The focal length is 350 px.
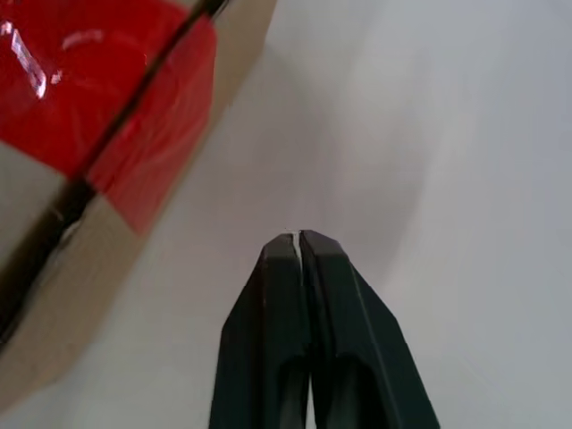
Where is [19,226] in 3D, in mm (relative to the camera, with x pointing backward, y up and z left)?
(-65, -3, 48)

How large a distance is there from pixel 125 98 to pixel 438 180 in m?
0.113

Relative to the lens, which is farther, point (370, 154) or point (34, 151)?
point (370, 154)

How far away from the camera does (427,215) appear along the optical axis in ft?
0.434

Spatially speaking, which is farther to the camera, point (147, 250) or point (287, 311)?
point (147, 250)

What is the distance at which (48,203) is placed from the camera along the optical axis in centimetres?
6.7

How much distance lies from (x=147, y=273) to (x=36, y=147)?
55 mm

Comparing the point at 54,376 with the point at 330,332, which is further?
the point at 54,376

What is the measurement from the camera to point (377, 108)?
0.143 m

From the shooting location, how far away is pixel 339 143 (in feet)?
0.448

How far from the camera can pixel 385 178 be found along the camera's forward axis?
0.442 feet

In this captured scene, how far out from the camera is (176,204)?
0.119 metres

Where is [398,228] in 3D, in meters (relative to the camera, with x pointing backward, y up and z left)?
(-0.130, -0.006, -0.043)

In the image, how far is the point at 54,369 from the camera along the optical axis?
3.77 inches

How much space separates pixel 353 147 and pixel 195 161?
0.195 ft

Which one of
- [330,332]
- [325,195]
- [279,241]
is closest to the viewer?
[330,332]

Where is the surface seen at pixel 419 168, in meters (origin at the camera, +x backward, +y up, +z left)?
(-0.137, 0.017, -0.054)

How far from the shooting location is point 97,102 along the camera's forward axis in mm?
70

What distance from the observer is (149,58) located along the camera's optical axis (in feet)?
0.242

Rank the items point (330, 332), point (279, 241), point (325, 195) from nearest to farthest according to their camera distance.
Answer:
1. point (330, 332)
2. point (279, 241)
3. point (325, 195)

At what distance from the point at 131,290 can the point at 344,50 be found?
12.3 centimetres
